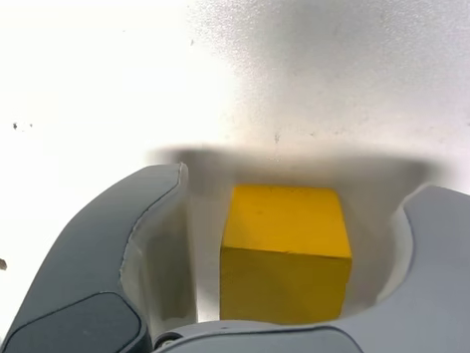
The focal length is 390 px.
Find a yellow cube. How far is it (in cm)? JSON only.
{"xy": [287, 257], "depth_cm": 11.9}
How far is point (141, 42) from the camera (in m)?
0.133
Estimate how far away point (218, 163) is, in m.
0.151
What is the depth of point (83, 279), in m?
0.078
